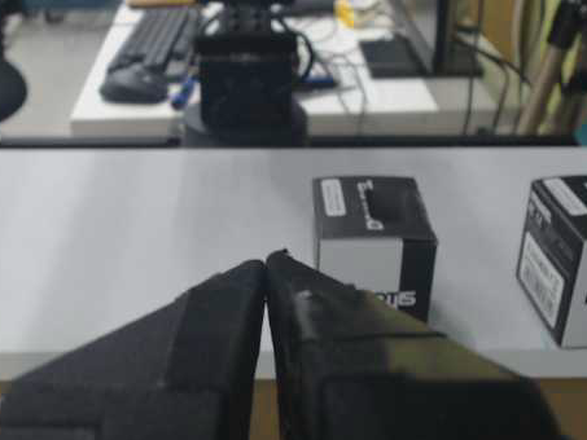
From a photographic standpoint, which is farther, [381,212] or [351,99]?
[351,99]

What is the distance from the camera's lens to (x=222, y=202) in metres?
0.489

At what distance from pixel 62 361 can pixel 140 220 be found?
37.9 cm

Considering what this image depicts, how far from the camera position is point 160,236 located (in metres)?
0.454

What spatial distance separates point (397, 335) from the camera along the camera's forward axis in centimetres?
10.8

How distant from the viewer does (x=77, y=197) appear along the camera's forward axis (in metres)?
0.493

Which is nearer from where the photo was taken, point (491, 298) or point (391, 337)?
point (391, 337)

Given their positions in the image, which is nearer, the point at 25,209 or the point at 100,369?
the point at 100,369

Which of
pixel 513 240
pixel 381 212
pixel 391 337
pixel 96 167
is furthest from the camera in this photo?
pixel 96 167

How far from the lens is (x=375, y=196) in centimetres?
37.4

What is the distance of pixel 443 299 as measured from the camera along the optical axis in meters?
0.401

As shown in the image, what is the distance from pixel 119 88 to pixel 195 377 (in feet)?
3.580

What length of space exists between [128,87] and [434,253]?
867mm

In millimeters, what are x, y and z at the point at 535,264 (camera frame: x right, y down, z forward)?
(110, 20, 388)

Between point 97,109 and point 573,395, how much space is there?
0.859 m

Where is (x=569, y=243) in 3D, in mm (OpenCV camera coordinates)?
(113, 10, 352)

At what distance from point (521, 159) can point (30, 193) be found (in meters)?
0.308

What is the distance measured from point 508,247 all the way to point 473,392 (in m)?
0.371

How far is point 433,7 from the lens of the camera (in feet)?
2.763

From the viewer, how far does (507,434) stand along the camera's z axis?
3.17 inches

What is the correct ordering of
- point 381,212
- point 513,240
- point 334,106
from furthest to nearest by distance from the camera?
point 334,106, point 513,240, point 381,212

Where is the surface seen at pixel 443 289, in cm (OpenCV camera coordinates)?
(7.2, 3.3, 40.9)

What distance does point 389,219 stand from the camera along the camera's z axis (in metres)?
0.355
